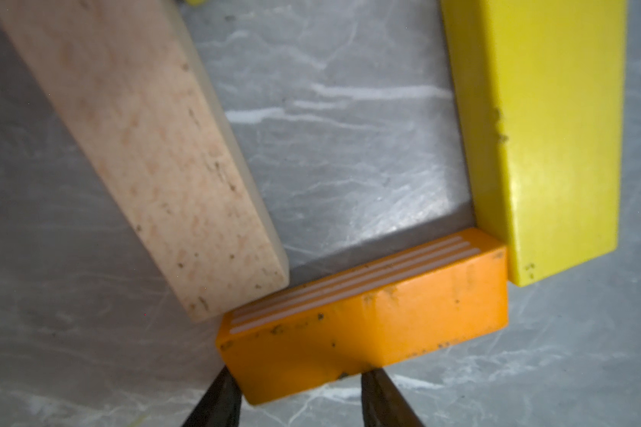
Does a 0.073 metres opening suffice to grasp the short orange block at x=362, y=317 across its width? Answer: Yes
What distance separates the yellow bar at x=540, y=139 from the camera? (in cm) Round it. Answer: Around 6 centimetres.
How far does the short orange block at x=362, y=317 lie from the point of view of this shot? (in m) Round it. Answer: Its depth is about 0.07 metres.
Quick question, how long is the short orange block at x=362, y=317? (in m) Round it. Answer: 0.09 metres end to end.
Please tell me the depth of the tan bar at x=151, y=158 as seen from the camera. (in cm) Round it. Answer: Estimated at 6 centimetres.
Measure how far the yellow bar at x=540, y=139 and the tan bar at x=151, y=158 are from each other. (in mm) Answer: Estimated: 92 millimetres.
